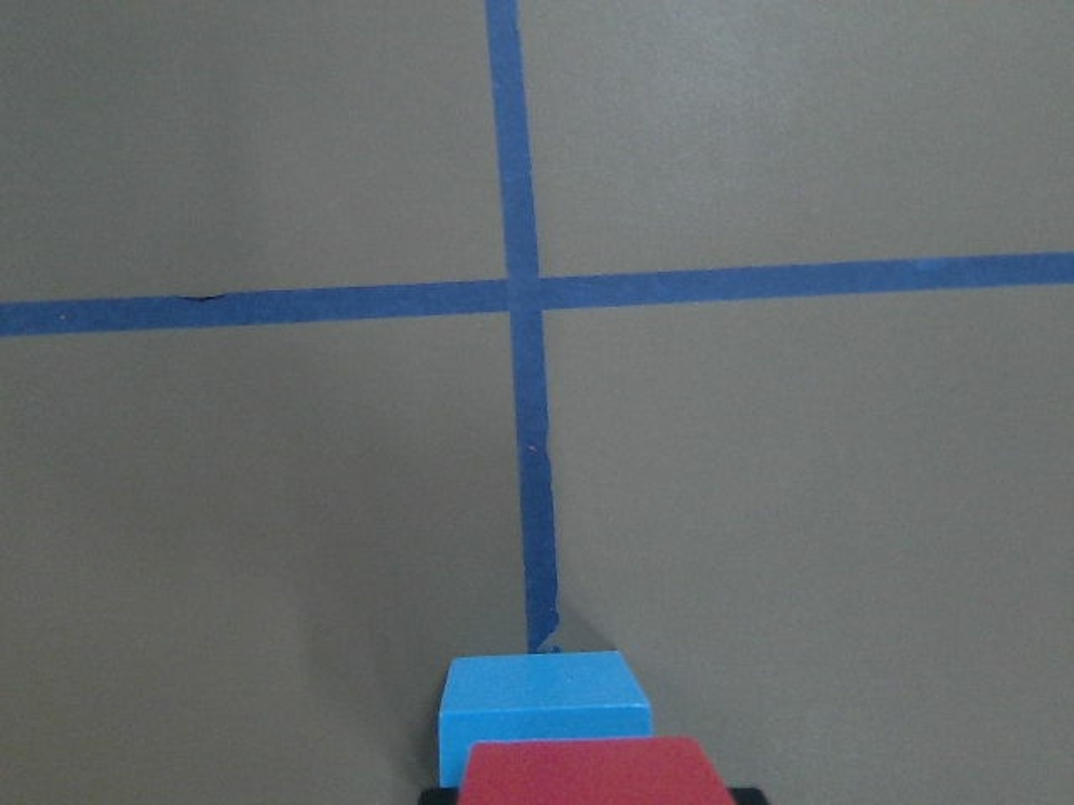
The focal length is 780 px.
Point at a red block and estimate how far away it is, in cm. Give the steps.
Location: (613, 770)
Opposite edges: (467, 770), (714, 770)
Apparent span = 714 − 467 = 247 px
True span ≈ 4.8 cm
Distance from the camera = focal length × true span / apparent span = 780 × 4.8 / 247 = 15.2 cm
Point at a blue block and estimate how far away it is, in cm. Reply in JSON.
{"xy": [561, 708], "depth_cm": 18.2}
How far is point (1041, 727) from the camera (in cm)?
23.7
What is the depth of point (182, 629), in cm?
22.7
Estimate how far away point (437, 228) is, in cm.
23.6
